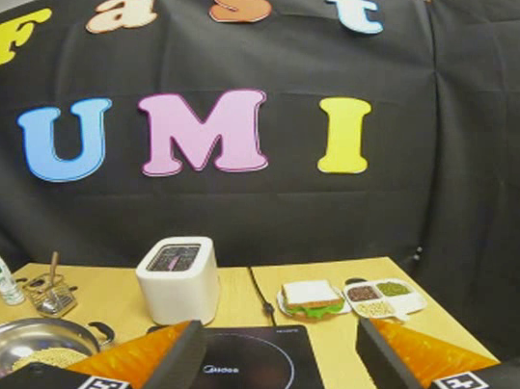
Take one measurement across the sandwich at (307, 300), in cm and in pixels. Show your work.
Physical size: about 11.1 cm
Edge pixels: (284, 302), (343, 297)
Size in the image = sqrt((343 - 284)^2 + (302 - 297)^2) = 59 px
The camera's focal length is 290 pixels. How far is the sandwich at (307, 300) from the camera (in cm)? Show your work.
Distance from the camera = focal length * physical size / size in the image = 290 * 11.1 / 59 = 54.6 cm
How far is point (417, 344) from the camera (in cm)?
10.4
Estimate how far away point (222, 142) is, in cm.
74.7
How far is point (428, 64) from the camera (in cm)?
73.6
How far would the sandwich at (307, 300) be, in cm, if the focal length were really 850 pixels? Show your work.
Distance from the camera = focal length * physical size / size in the image = 850 * 11.1 / 59 = 159.9 cm
